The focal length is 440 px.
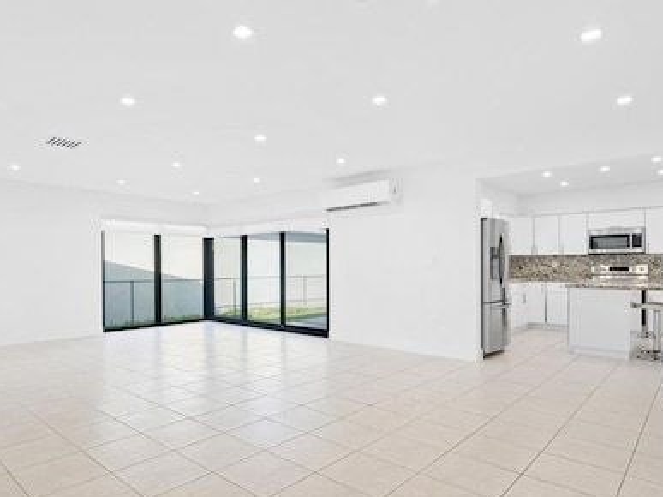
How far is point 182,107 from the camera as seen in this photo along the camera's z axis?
4011mm

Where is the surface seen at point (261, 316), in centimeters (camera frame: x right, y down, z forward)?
(-161, 151, 959)

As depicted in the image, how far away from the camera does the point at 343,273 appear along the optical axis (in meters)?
7.60

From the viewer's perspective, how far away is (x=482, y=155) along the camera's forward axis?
624 cm

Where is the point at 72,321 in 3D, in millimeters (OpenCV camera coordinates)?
(-4756, 1337, 7443)

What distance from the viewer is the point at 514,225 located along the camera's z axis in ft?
29.8

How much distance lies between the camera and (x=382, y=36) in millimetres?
3039

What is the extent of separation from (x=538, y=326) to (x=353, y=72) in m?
7.40

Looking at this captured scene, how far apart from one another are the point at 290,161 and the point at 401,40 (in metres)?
3.35

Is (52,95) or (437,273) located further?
(437,273)

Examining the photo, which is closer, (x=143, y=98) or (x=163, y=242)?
(x=143, y=98)

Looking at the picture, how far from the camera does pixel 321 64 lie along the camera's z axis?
337 cm

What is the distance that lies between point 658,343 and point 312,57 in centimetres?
630

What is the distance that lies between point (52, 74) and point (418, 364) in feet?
16.8

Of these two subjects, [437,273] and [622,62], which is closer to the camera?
[622,62]

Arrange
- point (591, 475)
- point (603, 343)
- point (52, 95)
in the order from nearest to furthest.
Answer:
point (591, 475) → point (52, 95) → point (603, 343)

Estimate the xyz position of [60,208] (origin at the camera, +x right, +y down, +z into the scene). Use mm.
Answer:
(-4915, -728, 7409)

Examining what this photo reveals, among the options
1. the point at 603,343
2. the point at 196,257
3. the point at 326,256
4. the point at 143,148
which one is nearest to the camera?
the point at 143,148

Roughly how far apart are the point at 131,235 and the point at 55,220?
1.83m

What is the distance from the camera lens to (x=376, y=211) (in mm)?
7259

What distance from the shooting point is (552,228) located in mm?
8985

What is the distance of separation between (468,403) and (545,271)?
5.82 meters

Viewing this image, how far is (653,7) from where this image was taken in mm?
2954
